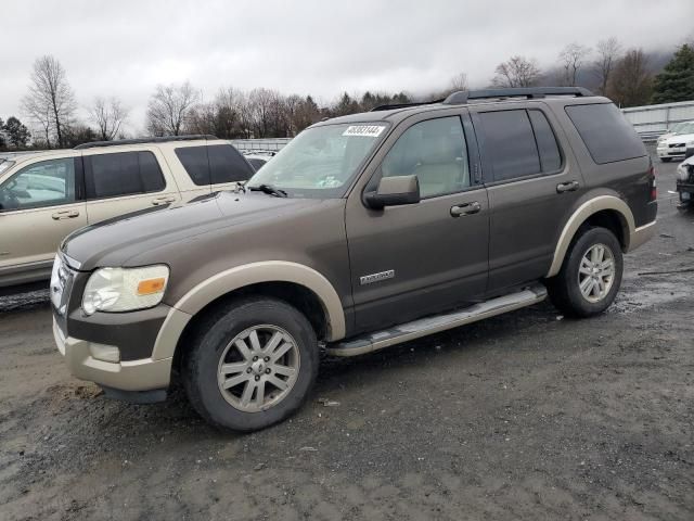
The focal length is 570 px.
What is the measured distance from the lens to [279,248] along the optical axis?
137 inches

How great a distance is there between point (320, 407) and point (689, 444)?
2.15m

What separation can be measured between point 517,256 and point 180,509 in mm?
3014

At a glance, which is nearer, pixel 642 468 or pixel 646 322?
pixel 642 468

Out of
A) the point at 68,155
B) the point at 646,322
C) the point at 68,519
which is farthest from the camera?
the point at 68,155

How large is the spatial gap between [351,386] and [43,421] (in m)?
2.09

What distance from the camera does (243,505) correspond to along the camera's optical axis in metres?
2.83

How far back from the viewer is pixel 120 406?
158 inches

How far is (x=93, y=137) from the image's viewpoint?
74562 mm

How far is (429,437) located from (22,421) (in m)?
2.72

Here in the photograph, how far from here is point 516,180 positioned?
4.49 m

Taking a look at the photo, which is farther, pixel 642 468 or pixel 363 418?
pixel 363 418

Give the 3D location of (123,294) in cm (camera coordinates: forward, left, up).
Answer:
(313, 122, -19)

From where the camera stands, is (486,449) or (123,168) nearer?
(486,449)

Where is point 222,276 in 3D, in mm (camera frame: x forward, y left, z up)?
(3256, 705, -89)

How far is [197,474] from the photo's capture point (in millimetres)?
3117

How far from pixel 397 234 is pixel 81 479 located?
2.37m

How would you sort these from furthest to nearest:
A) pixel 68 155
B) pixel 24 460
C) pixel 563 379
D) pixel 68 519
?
pixel 68 155 → pixel 563 379 → pixel 24 460 → pixel 68 519

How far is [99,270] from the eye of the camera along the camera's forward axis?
320 cm

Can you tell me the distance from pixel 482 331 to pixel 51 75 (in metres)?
84.2

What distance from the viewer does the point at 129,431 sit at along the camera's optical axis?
12.0ft

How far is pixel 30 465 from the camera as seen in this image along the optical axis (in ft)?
10.9

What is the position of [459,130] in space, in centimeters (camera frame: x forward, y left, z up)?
(434, -85, 98)
